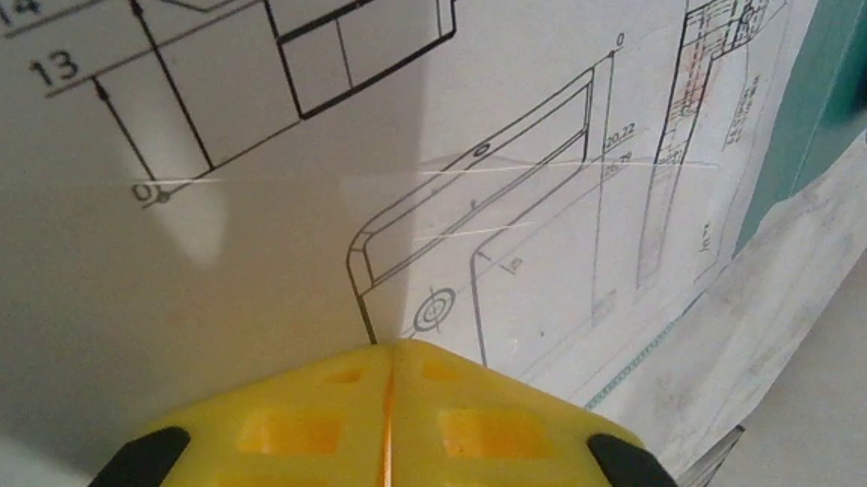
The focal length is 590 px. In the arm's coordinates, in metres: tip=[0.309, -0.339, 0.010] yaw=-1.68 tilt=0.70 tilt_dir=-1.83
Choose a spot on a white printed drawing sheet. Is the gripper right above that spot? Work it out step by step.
White printed drawing sheet: pixel (278, 174)
Where the gripper would land: (388, 371)
Gap right in the picture: about -0.015 m
Gap up in the picture: about 0.046 m
Picture right, in the arm's axes = (cos(yaw), sin(yaw)) = (cos(-1.68), sin(-1.68)) = (-0.109, -0.994)
Picture up, in the arm's axes = (-sin(yaw), cos(yaw)) = (0.994, -0.109)
Move = gap right * picture right + gap up * picture up = -0.015 * (-0.109, -0.994) + 0.046 * (0.994, -0.109) = (0.047, 0.010) m
Goal = tip + move = (0.309, -0.339) + (0.047, 0.010) = (0.356, -0.329) m
Distance to move = sqrt(0.047^2 + 0.010^2) = 0.048 m
Lined up (within 0.02 m)? 0.048 >= 0.02, so no
